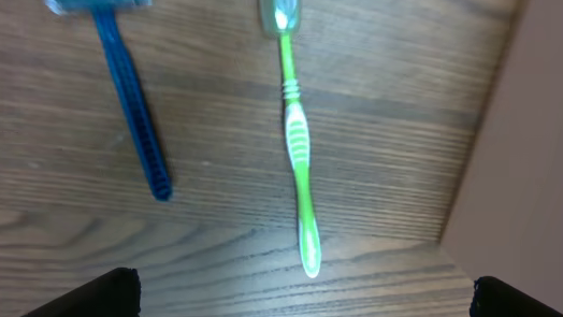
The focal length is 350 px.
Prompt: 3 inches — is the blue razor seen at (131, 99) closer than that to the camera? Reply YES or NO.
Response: NO

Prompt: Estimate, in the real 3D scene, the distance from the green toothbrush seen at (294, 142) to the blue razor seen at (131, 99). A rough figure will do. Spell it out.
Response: four inches

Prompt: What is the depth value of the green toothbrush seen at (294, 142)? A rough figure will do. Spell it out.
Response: eight inches

